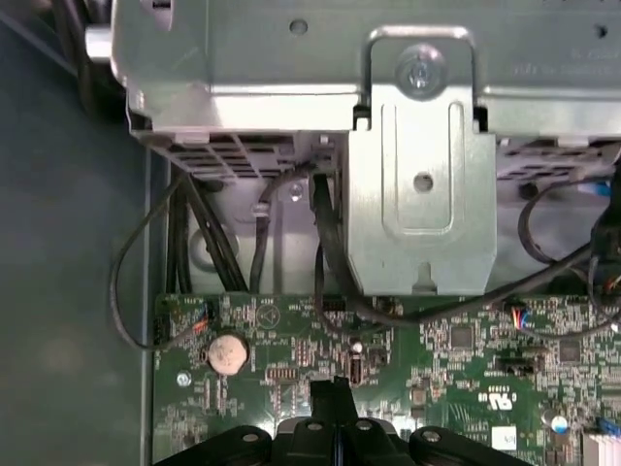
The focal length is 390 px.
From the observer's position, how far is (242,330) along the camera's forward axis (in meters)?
0.203

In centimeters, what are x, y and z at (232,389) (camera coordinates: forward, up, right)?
(20.1, -8.0, -4.0)

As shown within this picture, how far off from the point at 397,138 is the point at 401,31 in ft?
0.117

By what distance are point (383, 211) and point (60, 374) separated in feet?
0.401

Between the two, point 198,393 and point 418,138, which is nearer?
point 418,138

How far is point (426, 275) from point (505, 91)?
2.58 inches

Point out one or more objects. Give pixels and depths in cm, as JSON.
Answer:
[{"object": "motherboard", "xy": [466, 369], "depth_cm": 20.2}]

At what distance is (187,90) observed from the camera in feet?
0.411

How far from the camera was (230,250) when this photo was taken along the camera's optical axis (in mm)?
213

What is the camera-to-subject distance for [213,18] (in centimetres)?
12.4

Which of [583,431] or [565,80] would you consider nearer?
[565,80]

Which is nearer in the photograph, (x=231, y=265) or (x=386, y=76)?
(x=386, y=76)

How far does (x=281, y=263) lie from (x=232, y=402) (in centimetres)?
7.8

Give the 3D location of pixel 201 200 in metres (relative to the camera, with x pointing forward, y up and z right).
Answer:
(0.209, 0.020, -0.058)

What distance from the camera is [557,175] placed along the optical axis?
7.62 inches

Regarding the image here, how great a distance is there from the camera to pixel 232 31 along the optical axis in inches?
4.90

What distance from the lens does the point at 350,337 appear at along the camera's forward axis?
0.664ft

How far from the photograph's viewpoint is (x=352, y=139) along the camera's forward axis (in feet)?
0.413
